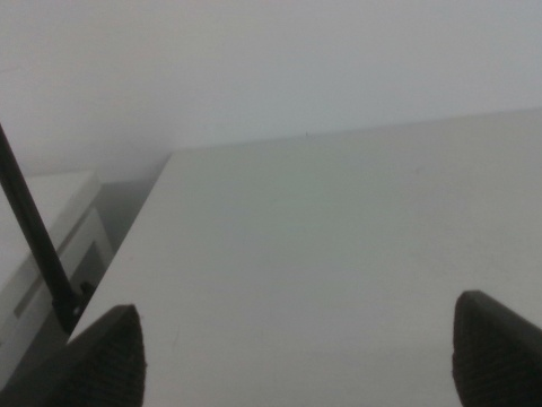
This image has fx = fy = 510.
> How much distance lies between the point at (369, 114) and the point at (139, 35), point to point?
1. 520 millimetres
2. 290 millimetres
2
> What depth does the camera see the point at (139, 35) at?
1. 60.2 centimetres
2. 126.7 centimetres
1
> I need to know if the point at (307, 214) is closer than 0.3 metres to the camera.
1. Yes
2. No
2
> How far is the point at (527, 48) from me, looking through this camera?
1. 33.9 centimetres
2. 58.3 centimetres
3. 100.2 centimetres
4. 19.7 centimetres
2
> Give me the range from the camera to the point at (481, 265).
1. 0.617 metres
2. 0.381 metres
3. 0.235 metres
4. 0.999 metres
2
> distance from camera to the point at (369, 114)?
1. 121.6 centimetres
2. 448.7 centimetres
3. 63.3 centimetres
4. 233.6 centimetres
3
